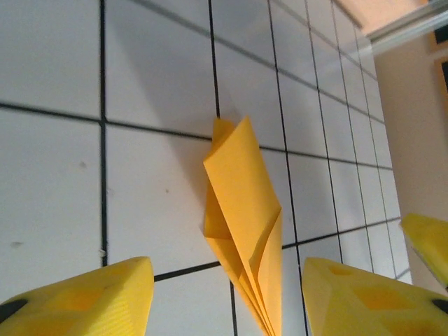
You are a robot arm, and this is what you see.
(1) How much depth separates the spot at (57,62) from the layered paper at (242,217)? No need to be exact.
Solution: 5 centimetres
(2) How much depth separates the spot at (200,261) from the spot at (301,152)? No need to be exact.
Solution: 13 centimetres
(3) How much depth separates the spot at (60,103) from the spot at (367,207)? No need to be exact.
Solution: 29 centimetres
